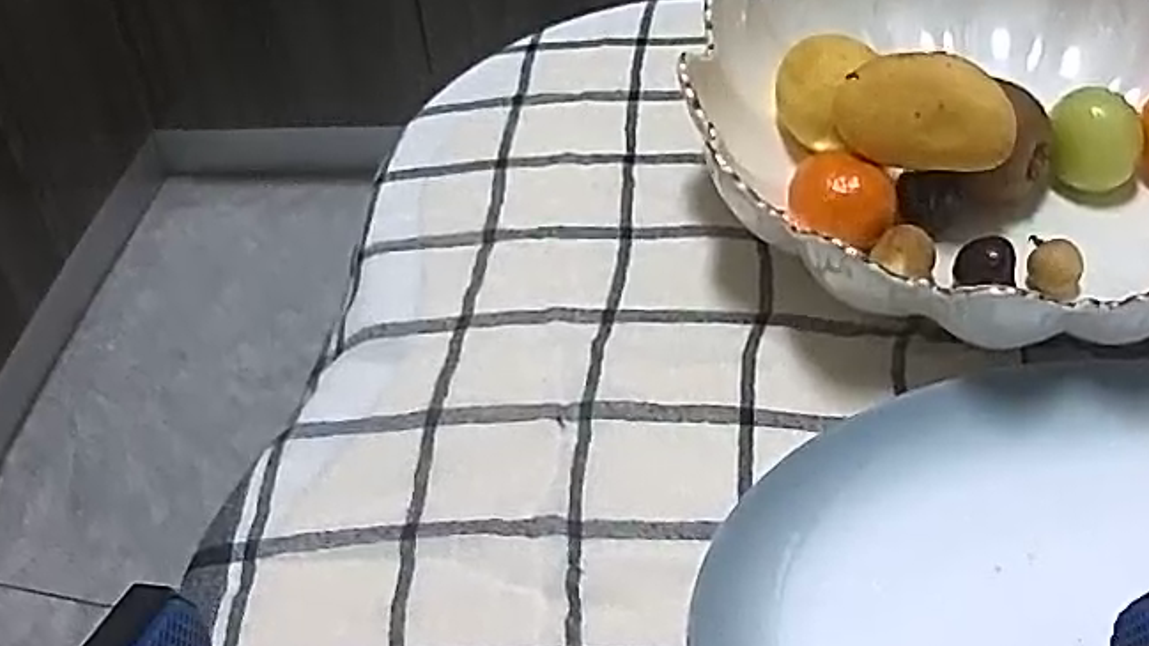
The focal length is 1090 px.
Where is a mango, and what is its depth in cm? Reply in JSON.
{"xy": [923, 110], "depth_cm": 43.1}
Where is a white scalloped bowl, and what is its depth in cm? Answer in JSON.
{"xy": [1041, 22], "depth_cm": 55.2}
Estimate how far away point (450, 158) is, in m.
0.54
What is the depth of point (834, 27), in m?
0.55
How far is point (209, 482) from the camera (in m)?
1.01
